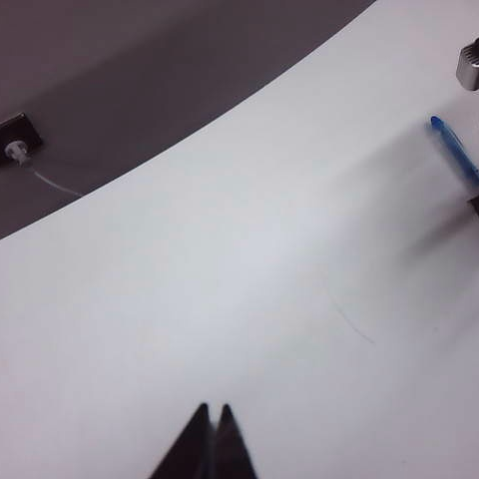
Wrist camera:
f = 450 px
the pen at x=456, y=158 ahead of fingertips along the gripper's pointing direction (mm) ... 346
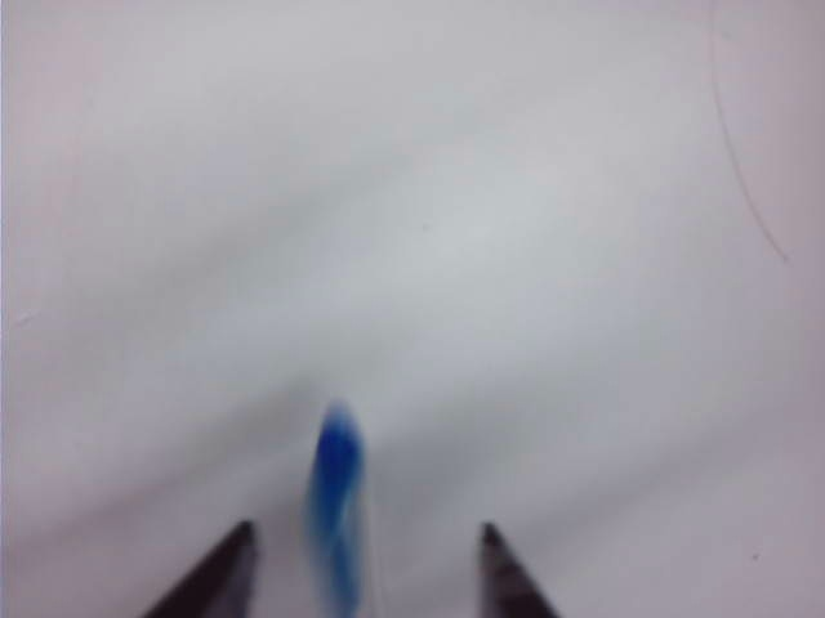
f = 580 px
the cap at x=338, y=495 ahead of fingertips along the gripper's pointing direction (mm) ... 45
